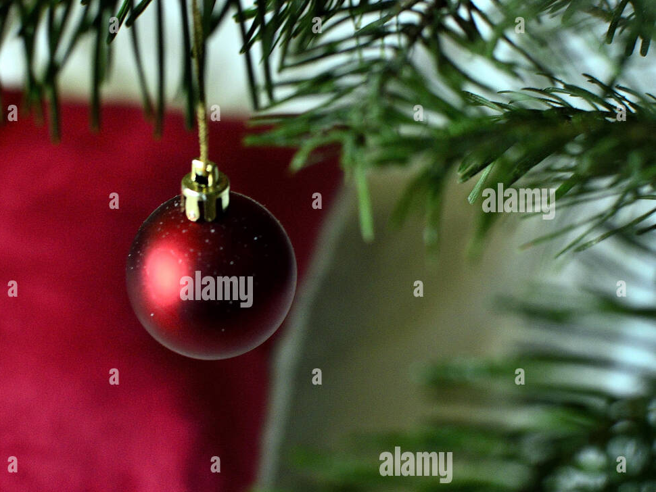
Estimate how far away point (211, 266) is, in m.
0.47
